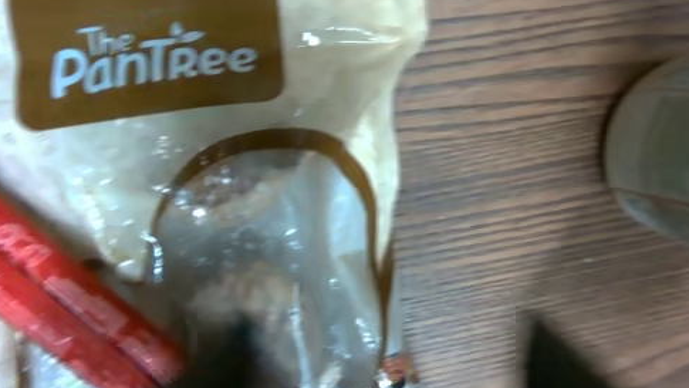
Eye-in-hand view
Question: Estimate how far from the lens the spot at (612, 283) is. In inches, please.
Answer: 7.3

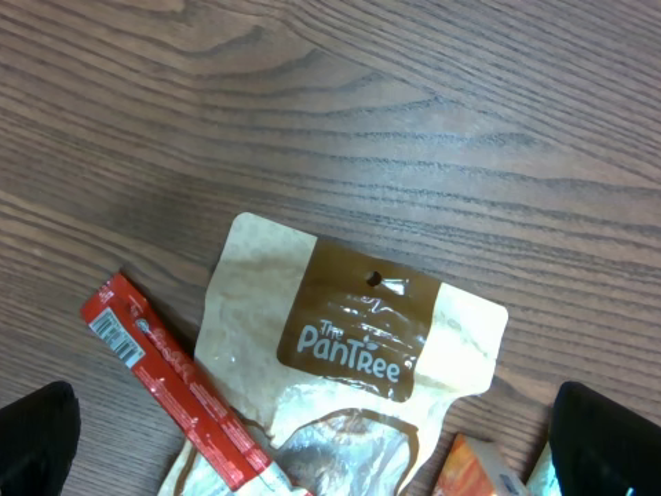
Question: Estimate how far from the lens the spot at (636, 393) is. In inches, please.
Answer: 10.3

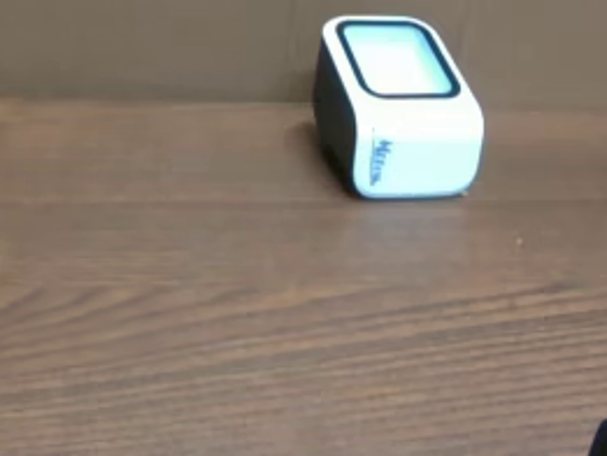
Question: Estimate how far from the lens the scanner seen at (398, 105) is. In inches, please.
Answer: 19.7

